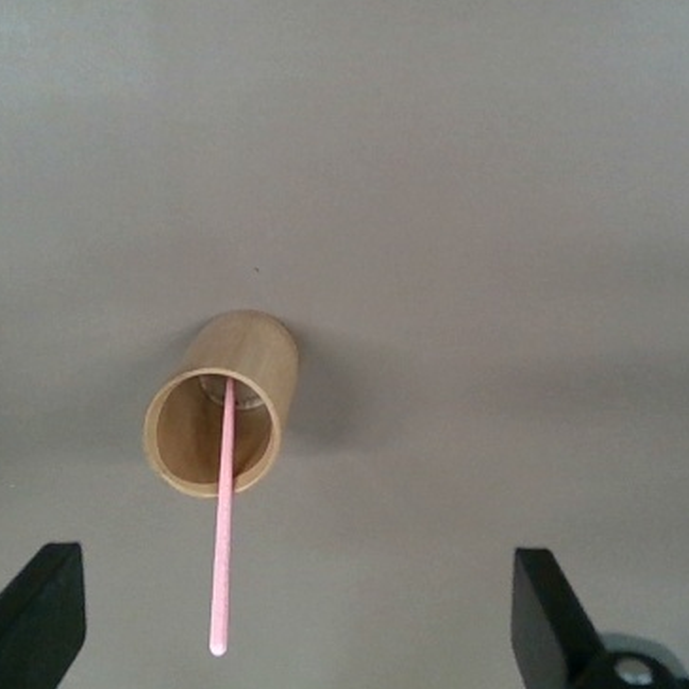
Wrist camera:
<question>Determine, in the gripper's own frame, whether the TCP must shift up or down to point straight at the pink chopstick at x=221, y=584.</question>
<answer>It's down in the gripper's frame.</answer>
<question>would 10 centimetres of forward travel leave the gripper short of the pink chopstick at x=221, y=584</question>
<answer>Yes</answer>
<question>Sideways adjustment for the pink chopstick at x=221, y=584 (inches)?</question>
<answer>Probably 2.3 inches left.</answer>
